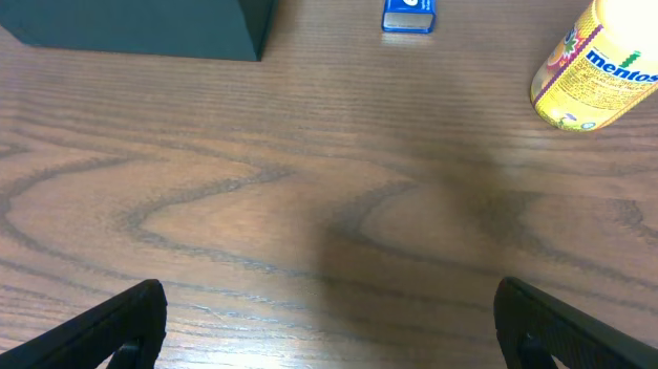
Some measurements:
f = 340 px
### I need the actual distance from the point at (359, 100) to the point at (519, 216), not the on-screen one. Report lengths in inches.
5.1

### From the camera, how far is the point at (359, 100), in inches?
9.6

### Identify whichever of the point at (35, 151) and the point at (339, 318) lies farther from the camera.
point at (35, 151)

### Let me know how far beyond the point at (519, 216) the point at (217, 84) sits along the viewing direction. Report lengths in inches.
1.8

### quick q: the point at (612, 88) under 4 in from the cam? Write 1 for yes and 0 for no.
0

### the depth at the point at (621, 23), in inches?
6.4

